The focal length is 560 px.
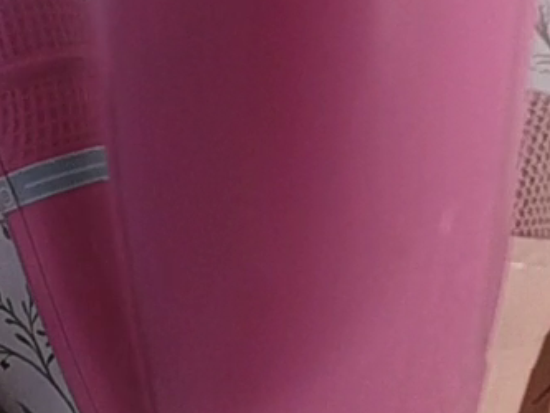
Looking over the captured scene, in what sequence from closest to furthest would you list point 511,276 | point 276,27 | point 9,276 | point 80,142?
point 276,27
point 511,276
point 80,142
point 9,276

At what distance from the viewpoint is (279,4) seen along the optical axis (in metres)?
0.042

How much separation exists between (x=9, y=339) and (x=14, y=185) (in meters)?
0.083

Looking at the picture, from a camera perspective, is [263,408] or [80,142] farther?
[80,142]

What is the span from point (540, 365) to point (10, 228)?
0.154 meters

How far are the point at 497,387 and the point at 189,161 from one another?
0.098 metres

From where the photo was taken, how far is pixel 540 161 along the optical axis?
0.104 m

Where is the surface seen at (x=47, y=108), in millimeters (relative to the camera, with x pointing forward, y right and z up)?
(133, -58, 24)

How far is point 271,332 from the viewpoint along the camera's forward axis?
52 millimetres

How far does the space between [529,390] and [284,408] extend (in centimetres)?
12.6

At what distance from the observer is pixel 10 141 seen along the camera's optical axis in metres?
0.132

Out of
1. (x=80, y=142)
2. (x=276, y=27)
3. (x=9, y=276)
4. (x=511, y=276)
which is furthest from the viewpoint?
(x=9, y=276)

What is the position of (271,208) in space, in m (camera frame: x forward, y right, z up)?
(0.048, 0.000, 0.000)

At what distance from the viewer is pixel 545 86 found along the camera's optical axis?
0.461ft

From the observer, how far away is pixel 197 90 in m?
0.046

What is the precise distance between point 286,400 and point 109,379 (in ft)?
0.336

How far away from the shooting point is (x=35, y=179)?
135mm

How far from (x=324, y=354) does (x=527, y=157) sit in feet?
0.242

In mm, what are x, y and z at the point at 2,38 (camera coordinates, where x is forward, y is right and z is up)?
(128, -70, 42)

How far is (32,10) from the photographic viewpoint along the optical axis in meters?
0.131

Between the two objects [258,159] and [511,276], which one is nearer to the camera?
[258,159]

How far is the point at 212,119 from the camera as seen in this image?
4.7 cm
